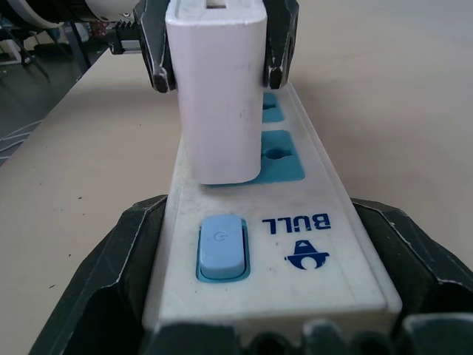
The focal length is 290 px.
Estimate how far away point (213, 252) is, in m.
0.07
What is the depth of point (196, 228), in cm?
7.9
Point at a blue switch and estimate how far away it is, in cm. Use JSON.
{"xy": [221, 247], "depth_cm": 7.1}
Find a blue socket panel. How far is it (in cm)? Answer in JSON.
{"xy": [279, 157], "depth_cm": 10.7}
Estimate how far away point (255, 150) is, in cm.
8.4
